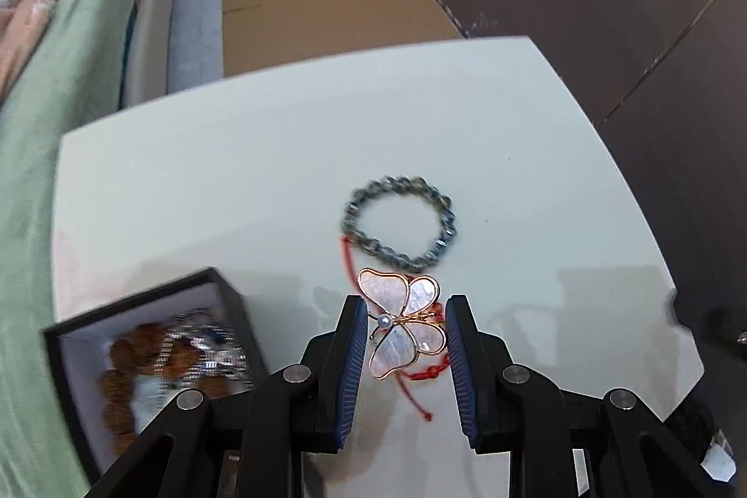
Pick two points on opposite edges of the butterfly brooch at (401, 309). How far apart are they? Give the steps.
Physical size ≈ 5.1 cm
Edge pixels: (397, 273), (409, 365)
Apparent size = sqrt((409 - 397)^2 + (365 - 273)^2) = 93 px
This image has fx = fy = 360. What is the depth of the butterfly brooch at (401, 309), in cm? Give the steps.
Depth = focal length * physical size / apparent size = 360 * 5.1 / 93 = 19.7 cm
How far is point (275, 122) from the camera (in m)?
0.229
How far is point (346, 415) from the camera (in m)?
0.080
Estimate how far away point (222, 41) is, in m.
0.815
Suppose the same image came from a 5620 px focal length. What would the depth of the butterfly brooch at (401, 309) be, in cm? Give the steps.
Depth = focal length * physical size / apparent size = 5620 * 5.1 / 93 = 308.2 cm
